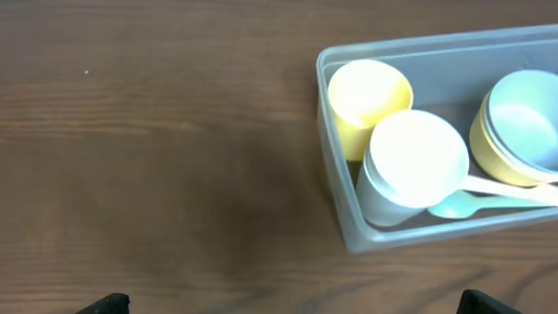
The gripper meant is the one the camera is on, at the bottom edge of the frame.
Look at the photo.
[INFO] TCP approach distance the light green spoon: 24.4 centimetres
[INFO] TCP correction for the container @ column 453, row 66: Right by 17.4 centimetres, up by 3.2 centimetres
[INFO] end effector lateral offset to the fork: Right by 28.1 centimetres
